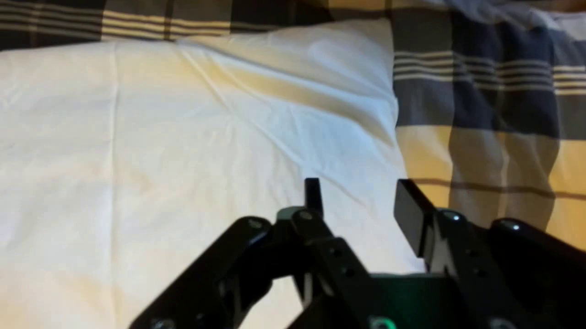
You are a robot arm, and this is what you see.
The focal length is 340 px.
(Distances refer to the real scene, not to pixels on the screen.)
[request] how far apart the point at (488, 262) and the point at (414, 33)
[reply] 393 mm
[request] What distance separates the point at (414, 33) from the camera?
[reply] 421 mm
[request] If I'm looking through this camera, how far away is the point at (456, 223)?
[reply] 121 mm
